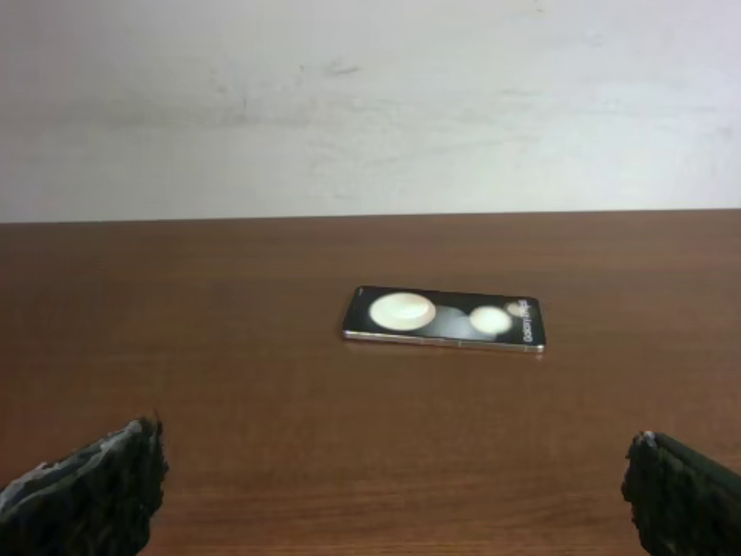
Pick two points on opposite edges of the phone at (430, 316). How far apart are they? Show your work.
Physical span: about 17.0 cm
Edge pixels: (347, 311), (542, 325)
Apparent span = sqrt((542 - 347)^2 + (325 - 311)^2) = 196 px
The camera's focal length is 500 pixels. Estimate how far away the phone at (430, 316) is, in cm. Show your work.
Distance from the camera = focal length * physical span / apparent span = 500 * 17.0 / 196 = 43.4 cm
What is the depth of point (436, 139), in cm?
59.3
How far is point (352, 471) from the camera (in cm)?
30.3
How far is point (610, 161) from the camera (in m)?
0.609
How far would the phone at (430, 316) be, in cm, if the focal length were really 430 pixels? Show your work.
Distance from the camera = focal length * physical span / apparent span = 430 * 17.0 / 196 = 37.3 cm
